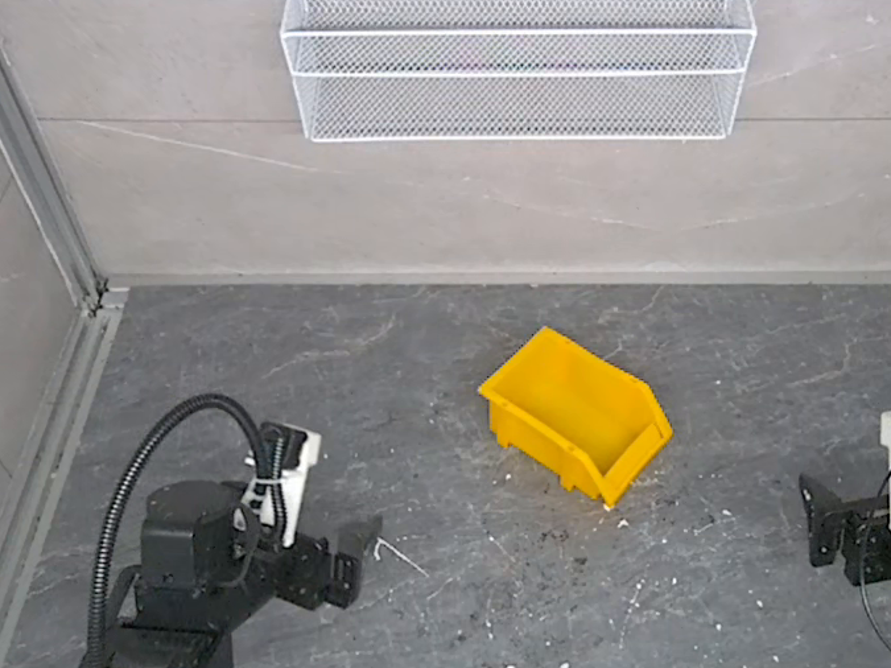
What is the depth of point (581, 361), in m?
1.07
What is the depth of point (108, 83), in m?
1.05
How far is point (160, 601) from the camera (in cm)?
65.5
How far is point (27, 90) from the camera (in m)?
1.07
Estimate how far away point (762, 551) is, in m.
0.99
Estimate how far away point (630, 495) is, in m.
1.02
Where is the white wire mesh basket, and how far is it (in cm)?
(346, 28), 94.2 cm
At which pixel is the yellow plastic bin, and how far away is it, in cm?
(559, 403), 109.3 cm
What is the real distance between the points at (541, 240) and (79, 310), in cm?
61.9
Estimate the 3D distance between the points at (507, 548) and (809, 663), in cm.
31.2
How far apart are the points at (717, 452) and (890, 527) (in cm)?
33.7
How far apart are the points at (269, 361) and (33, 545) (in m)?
0.32
